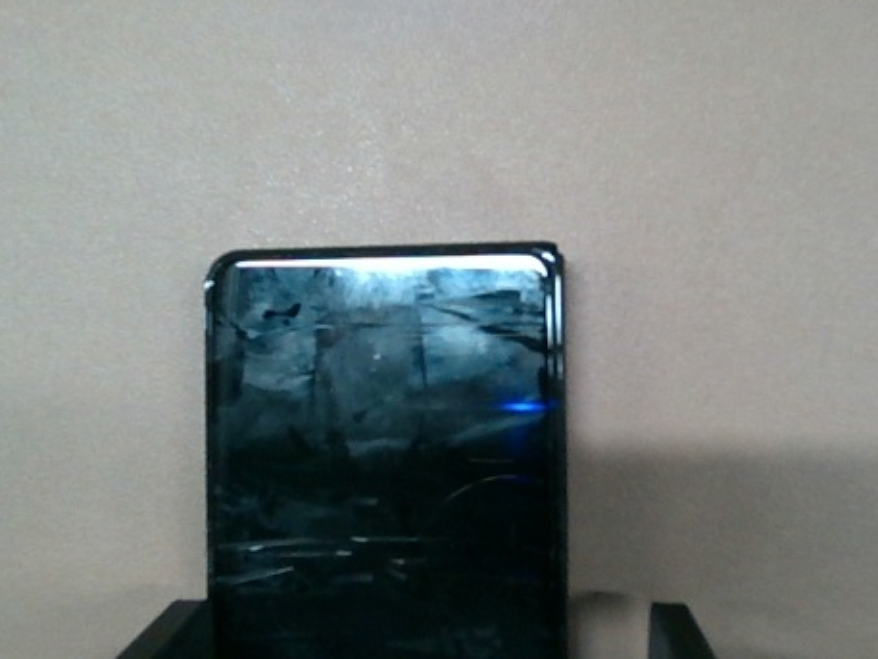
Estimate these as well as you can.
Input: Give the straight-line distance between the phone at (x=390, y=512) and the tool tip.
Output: The gap from the gripper tips to the phone at (x=390, y=512) is around 37 millimeters.
